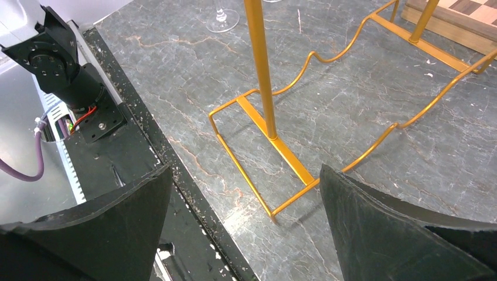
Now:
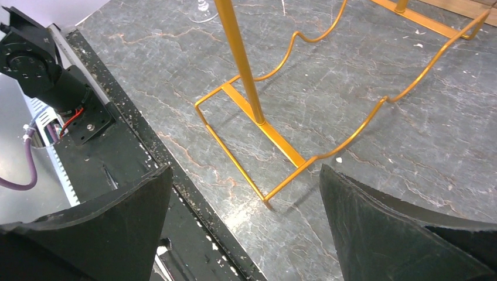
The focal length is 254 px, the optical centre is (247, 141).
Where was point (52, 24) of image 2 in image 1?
[70, 20]
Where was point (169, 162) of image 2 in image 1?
[177, 167]
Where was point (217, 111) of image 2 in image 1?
[228, 121]
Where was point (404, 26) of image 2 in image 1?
[416, 55]
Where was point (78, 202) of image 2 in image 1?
[83, 200]
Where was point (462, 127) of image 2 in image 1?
[467, 158]
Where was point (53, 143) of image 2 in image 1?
[63, 139]
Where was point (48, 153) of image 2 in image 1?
[58, 148]
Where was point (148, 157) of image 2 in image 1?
[157, 161]
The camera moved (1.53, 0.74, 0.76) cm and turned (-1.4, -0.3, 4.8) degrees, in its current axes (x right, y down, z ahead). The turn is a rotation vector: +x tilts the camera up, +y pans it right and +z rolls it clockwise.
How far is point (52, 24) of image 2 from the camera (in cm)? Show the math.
In image 1: (70, 20)
Lens distortion: small
Without the rotation = (70, 20) rotated by (1.4, 0.3, -4.8) degrees = (60, 28)
Shift in x = 60 - 52 = 8 px, too small to triangulate
Estimated depth ≈ 61.2 cm
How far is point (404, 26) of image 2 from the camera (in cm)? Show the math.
In image 1: (416, 55)
Lens distortion: small
Without the rotation = (416, 55) rotated by (1.4, 0.3, -4.8) degrees = (411, 34)
Shift in y = 34 - 26 = 8 px, too small to triangulate
Estimated depth ≈ 36.2 cm
